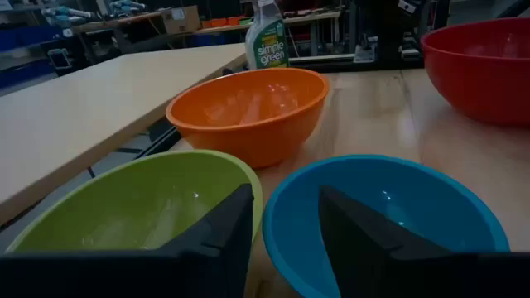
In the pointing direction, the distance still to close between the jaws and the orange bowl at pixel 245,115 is 34.8 cm.
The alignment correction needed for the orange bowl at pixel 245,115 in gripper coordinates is 4.8 cm left and 4.1 cm down.
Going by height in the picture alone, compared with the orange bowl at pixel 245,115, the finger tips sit lower.
